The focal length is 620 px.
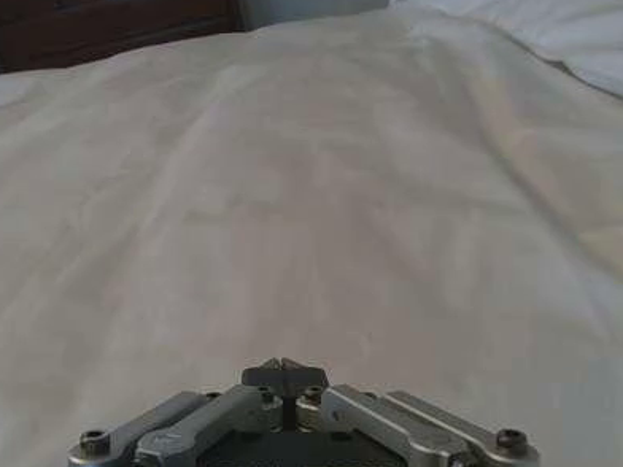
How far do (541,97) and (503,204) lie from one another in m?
0.214

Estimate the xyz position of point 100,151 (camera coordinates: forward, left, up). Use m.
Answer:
(0.645, 0.224, 0.087)

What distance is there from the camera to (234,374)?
30.2 centimetres

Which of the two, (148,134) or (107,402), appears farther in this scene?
(148,134)

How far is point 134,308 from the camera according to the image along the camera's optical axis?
0.363 meters

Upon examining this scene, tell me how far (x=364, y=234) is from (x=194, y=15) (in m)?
2.520

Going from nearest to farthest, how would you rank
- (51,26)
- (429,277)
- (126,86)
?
(429,277), (126,86), (51,26)

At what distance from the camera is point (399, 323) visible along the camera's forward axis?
31.7 cm

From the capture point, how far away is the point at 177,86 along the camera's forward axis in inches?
33.70

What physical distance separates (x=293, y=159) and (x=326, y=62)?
0.291 metres

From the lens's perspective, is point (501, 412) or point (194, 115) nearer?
point (501, 412)

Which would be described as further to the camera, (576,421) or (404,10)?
(404,10)

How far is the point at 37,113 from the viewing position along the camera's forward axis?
86.1 cm

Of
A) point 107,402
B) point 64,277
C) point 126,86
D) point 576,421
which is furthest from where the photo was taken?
point 126,86

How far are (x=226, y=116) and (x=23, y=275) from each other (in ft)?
0.952

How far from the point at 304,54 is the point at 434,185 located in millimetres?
484

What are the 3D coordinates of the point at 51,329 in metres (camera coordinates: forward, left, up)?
(0.357, 0.155, -0.057)

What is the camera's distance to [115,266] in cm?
41.1

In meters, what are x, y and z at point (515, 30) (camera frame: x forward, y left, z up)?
(0.709, -0.223, 0.224)

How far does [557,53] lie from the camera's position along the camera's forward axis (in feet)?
2.031

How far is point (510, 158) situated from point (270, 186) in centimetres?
17.4

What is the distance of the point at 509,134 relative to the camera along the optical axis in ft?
1.651

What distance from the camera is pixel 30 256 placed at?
44.3 centimetres
